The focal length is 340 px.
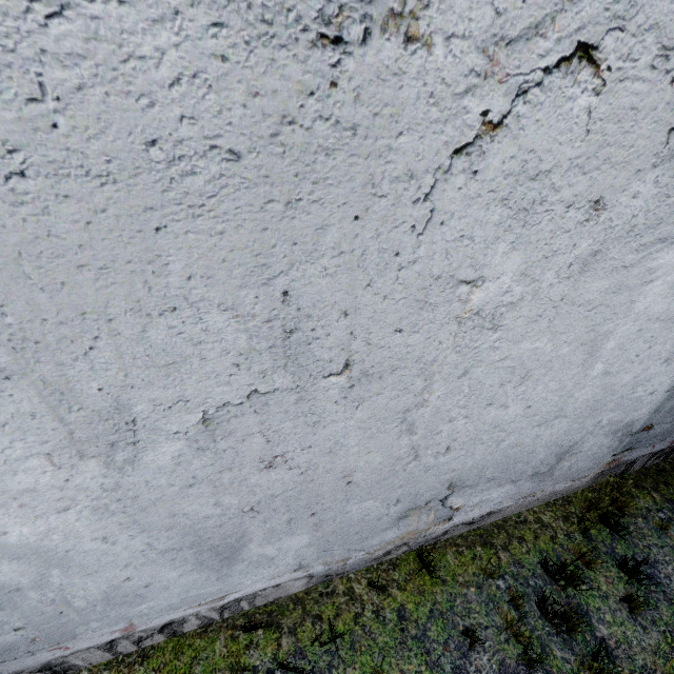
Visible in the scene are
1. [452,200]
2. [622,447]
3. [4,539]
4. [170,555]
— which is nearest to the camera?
[452,200]

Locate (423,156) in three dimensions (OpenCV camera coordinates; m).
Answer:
(0.41, -0.85, 1.58)

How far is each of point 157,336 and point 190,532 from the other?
1.94 metres

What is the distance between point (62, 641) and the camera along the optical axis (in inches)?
123

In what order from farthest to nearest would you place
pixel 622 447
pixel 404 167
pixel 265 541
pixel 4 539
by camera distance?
pixel 622 447 → pixel 265 541 → pixel 4 539 → pixel 404 167

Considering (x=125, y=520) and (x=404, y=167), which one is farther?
(x=125, y=520)

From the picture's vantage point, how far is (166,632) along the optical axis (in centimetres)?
370

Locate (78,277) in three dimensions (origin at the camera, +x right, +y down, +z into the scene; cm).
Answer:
(-109, -25, 142)

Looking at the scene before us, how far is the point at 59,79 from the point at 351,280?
1336 millimetres

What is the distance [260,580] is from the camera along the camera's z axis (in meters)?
3.69

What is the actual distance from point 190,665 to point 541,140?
5.58 m

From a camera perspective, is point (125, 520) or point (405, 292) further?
point (125, 520)

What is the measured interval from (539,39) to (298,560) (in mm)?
4541

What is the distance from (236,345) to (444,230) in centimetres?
131

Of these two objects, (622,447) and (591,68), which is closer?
(591,68)

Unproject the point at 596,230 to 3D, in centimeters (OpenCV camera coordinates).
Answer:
(170, -70, 220)

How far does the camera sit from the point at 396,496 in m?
3.53

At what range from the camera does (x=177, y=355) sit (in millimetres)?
1778

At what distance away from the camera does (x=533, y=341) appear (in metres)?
2.70

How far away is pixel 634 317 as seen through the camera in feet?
9.71

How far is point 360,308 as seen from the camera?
1.97 m

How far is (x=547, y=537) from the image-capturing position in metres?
4.84

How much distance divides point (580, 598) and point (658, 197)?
4787mm
